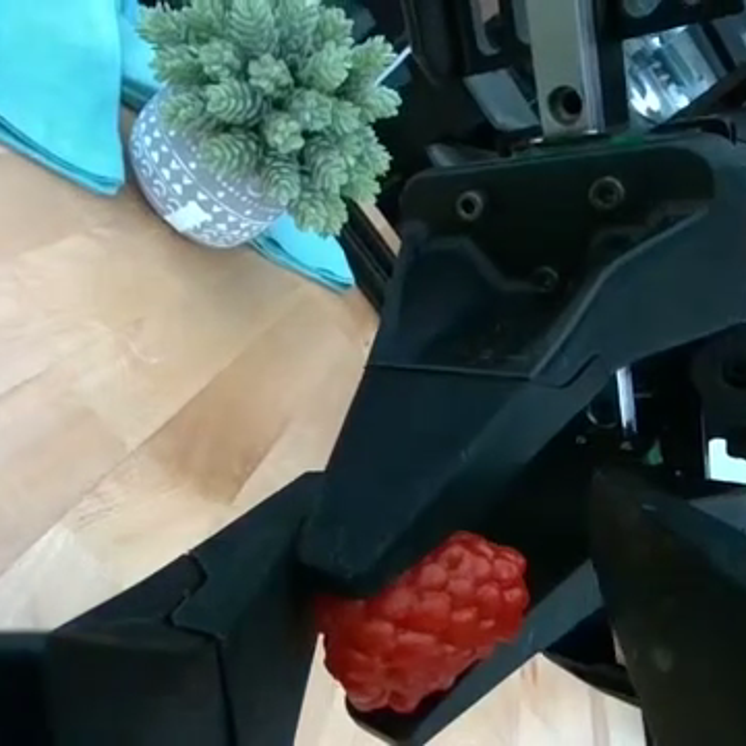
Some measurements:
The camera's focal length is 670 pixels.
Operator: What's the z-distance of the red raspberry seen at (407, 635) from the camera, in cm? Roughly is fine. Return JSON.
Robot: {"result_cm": 8}
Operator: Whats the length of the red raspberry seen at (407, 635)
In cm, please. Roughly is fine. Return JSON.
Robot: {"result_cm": 3}
